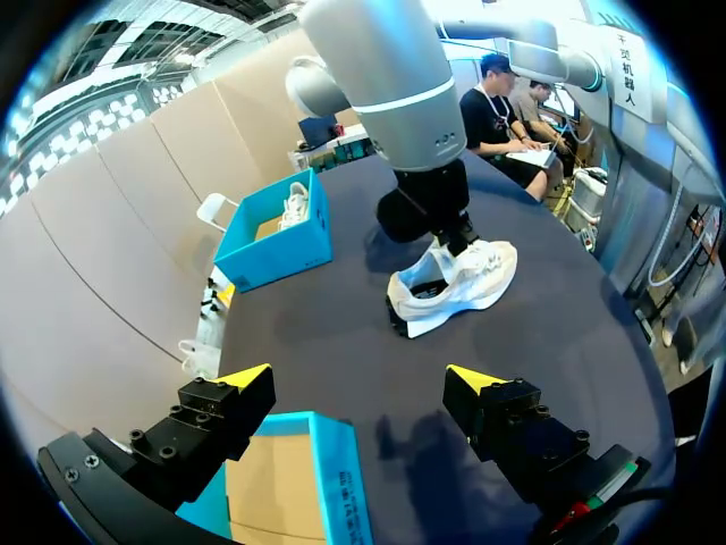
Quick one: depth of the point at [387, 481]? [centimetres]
26.8 centimetres.
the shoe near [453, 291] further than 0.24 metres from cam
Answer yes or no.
Yes.
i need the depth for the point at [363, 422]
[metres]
0.347 metres.
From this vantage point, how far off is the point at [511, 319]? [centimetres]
38.2 centimetres.
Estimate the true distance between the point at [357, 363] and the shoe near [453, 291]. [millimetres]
213 millimetres.
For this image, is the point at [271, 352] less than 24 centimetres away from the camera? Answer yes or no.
No.
